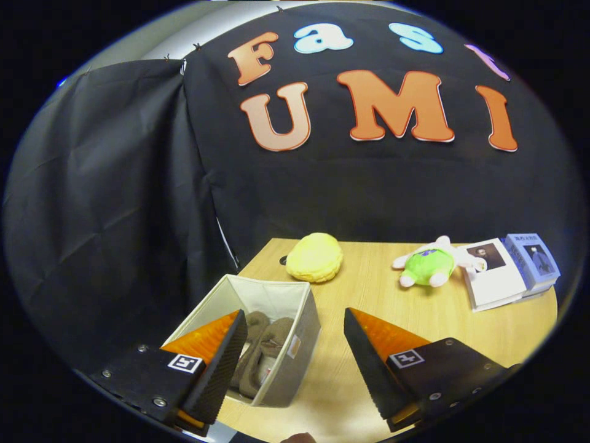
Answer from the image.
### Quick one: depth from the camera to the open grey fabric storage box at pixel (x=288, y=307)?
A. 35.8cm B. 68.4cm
A

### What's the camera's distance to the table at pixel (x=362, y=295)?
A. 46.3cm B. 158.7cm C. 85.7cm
A

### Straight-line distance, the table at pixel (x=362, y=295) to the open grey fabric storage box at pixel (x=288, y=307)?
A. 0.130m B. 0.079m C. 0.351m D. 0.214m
D

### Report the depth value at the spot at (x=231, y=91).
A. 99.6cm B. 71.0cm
B

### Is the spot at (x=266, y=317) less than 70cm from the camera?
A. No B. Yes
B

